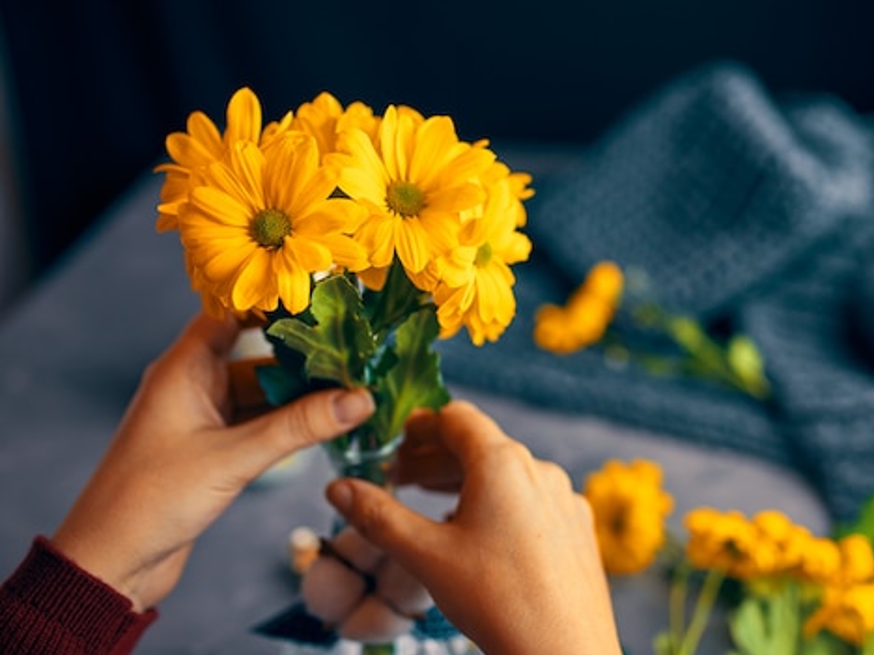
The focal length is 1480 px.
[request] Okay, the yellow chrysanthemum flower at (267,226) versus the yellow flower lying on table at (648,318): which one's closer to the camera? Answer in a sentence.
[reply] The yellow chrysanthemum flower sits closer.
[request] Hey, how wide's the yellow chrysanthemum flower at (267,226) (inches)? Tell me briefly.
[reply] About 2.2 inches across.
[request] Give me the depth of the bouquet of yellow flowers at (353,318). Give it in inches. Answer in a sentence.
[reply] I'd estimate 19.0 inches.
